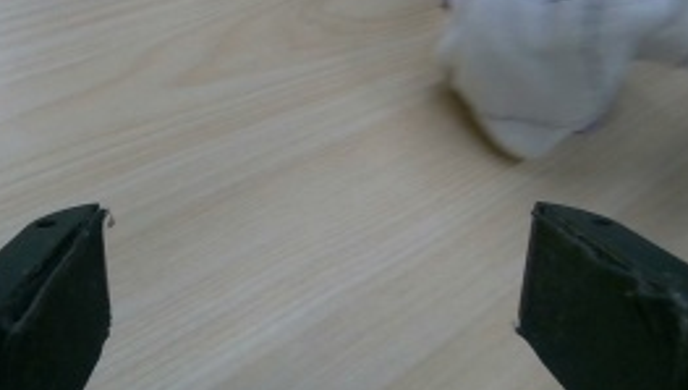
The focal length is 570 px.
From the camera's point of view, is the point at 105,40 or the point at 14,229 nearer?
the point at 14,229

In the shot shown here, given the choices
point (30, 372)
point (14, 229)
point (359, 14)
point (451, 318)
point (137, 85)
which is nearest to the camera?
point (30, 372)

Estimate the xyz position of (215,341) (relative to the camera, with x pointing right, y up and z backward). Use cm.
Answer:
(-3.6, -4.1, -15.4)

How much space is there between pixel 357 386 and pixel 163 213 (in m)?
0.079

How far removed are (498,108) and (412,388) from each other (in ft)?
0.368

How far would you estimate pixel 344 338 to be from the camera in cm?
16.6

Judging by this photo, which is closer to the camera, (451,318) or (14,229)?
(14,229)

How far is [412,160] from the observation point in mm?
220

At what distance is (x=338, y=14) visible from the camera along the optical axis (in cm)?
27.1

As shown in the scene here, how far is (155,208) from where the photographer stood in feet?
0.578

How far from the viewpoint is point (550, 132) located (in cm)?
22.1

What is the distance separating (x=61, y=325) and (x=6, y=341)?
0.014m

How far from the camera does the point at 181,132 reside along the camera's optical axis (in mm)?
200

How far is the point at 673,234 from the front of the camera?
23.1 centimetres

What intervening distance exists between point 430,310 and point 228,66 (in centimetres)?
12.4

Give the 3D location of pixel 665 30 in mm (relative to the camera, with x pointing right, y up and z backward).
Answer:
(99, 51, -189)

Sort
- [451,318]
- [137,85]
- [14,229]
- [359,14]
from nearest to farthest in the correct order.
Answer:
1. [14,229]
2. [451,318]
3. [137,85]
4. [359,14]

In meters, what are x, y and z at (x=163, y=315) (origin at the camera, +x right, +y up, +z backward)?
(-0.051, -0.034, -0.155)

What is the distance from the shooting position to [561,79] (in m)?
0.203

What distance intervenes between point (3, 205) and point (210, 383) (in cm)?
8.5

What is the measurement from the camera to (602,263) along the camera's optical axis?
0.273 ft

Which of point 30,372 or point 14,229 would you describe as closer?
point 30,372
